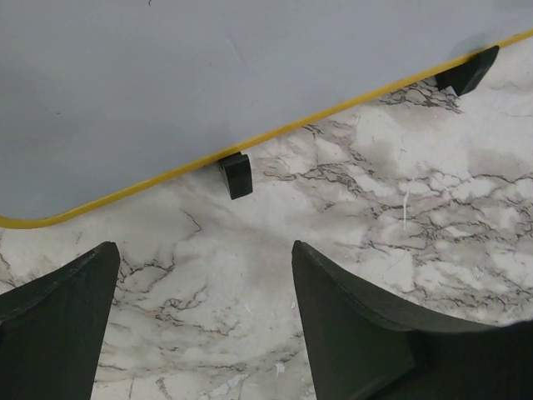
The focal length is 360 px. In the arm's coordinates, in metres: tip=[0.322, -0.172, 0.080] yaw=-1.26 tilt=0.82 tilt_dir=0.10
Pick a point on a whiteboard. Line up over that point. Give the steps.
Whiteboard: at (52, 99)
Going straight down, the gripper lands at: (183, 228)
Offset right in the image ≈ -0.054 m
Offset up in the image ≈ 0.055 m
Image right, in the arm's axes = (cos(yaw), sin(yaw)) = (cos(-1.26), sin(-1.26)) = (0.306, -0.952)
Image up, in the arm's axes = (-sin(yaw), cos(yaw)) = (0.952, 0.306)
Move = offset right × image right + offset up × image up = -0.054 × (0.306, -0.952) + 0.055 × (0.952, 0.306) = (0.036, 0.068) m
Target = tip + move = (0.322, -0.172) + (0.036, 0.068) = (0.358, -0.104) m
Length of the move = √(0.036² + 0.068²) = 0.077 m
Lined up to begin with (within 0.02 m)? 0.077 ≥ 0.02, so no
